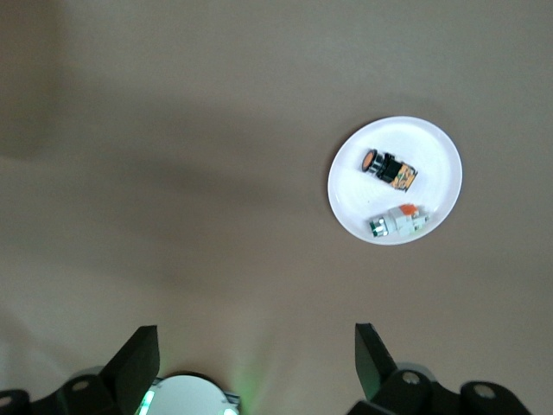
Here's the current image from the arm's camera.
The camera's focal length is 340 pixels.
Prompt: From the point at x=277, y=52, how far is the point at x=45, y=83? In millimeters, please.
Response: 324 mm.

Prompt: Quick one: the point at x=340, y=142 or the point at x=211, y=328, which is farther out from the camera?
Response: The point at x=211, y=328.

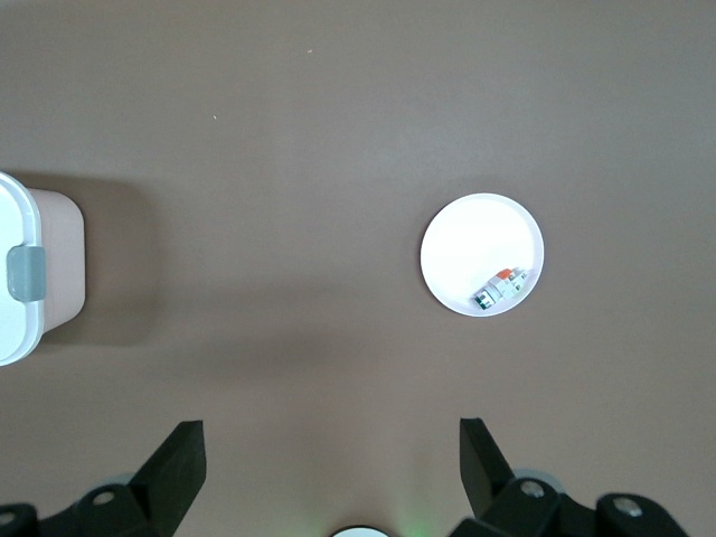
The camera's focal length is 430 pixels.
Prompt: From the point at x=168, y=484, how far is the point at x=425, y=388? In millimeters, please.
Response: 605 mm.

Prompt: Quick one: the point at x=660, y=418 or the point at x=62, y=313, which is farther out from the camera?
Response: The point at x=660, y=418.

